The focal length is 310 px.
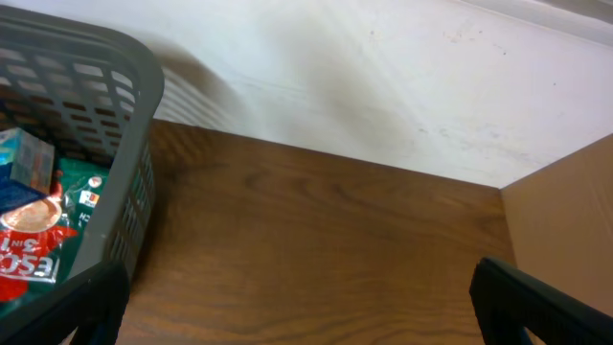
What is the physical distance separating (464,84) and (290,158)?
1.054 ft

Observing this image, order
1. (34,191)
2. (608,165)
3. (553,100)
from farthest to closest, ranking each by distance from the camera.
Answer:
(608,165)
(553,100)
(34,191)

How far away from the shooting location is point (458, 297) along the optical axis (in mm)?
558

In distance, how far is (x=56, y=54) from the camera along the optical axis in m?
0.319

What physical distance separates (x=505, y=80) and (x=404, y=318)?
1.314 feet

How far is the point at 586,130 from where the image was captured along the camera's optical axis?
505mm

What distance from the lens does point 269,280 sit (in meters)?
0.499

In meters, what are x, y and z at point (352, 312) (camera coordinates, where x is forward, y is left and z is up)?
(0.505, -0.081, -0.231)

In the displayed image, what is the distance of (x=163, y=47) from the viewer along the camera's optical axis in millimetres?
438

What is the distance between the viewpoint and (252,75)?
0.468 meters

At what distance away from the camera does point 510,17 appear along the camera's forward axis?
13.91 inches

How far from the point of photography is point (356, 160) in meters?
0.644

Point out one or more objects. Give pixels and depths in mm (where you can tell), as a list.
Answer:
- basket (125, 106)
- cardboard panel (565, 220): 543 mm

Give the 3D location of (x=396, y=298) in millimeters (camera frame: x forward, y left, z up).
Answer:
(531, -159, -219)

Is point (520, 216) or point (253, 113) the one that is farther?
point (520, 216)

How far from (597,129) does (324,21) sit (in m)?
0.482

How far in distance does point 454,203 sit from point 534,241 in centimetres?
15.6

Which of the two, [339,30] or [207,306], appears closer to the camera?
[339,30]
